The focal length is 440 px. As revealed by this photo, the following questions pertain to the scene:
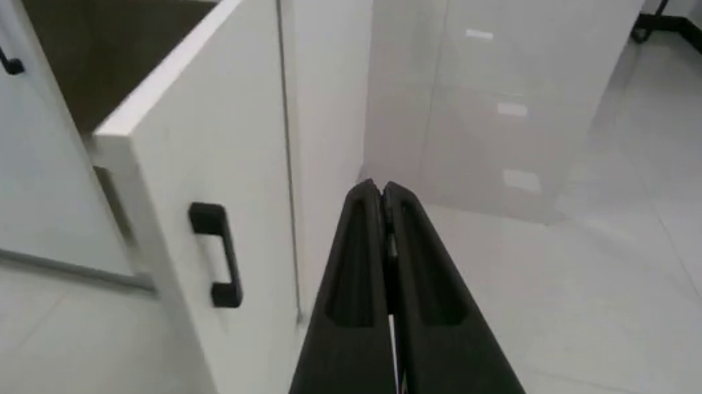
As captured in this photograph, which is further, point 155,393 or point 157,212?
point 155,393

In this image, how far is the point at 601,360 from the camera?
90.4 centimetres

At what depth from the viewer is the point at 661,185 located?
4.274ft

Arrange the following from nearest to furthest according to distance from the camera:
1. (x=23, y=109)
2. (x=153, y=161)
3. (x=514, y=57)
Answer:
1. (x=153, y=161)
2. (x=23, y=109)
3. (x=514, y=57)

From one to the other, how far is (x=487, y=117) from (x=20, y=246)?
3.963ft

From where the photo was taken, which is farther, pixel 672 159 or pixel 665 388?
pixel 672 159

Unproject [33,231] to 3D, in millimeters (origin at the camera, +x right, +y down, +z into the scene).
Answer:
(-712, 78, 973)

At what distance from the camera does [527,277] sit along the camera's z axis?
3.502 feet

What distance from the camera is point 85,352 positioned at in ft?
3.008

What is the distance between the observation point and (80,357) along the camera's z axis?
910 millimetres

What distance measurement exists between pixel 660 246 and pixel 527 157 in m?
0.406

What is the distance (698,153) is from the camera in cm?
141.1

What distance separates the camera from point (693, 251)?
1.109m

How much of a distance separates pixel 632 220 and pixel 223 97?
1.243 metres

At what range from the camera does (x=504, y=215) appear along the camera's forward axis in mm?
1310

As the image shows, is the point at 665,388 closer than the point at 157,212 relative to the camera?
No

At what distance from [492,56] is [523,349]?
681mm

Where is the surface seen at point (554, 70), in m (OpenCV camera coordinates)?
(0.485, -0.300, 1.043)

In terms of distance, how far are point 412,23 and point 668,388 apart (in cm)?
95.8

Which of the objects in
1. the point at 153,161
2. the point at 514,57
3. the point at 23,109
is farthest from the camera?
the point at 514,57

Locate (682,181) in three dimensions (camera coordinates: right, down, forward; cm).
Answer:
(100.4, -4.8, 130.9)

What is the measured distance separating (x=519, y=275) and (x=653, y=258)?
35.6 cm

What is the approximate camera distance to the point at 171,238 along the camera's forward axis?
0.834 ft
